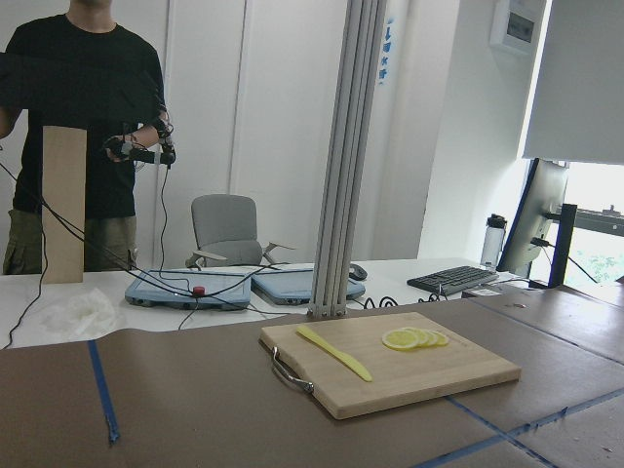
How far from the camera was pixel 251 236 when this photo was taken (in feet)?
8.21

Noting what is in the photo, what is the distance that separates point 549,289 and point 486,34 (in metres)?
1.82

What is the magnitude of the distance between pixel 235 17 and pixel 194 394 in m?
2.43

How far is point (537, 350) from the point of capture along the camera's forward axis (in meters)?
0.80

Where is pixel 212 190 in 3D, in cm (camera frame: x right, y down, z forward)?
(-59.1, -27.1, 267.1)

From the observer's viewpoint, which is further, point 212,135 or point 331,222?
point 212,135

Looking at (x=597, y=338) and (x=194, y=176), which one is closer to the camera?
(x=597, y=338)

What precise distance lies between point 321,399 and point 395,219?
7.839 feet

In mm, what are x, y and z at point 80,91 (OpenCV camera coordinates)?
(-562, -353, 1096)

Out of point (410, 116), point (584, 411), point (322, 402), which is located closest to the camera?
point (322, 402)

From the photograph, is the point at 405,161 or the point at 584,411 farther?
the point at 405,161

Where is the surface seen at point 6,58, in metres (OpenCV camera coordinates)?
(-0.689, -0.400, 1.013)

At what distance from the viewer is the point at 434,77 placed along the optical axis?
8.591 feet

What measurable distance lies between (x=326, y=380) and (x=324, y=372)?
0.066 feet

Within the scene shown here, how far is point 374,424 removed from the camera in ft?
1.72

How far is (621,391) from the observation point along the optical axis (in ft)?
2.23

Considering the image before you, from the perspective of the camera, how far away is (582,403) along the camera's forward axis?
63.0 centimetres

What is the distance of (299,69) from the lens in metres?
2.79

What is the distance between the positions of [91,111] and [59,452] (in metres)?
0.92

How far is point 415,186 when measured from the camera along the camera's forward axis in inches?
107.78

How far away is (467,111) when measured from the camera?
267.2cm

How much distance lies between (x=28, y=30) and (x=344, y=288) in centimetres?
125.5

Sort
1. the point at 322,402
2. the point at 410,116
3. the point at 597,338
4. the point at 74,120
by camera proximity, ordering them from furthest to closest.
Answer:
the point at 410,116 → the point at 74,120 → the point at 597,338 → the point at 322,402
